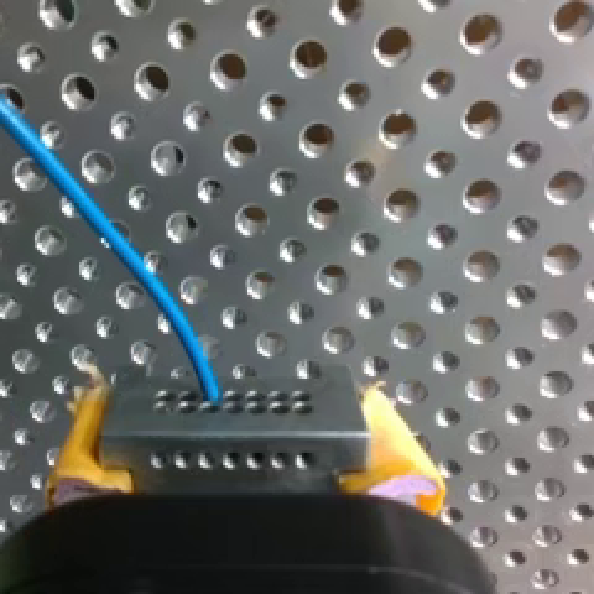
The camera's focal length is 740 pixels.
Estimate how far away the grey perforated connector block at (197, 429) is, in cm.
11.0
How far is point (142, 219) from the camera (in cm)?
21.1
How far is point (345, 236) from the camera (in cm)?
20.5
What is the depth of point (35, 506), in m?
0.273
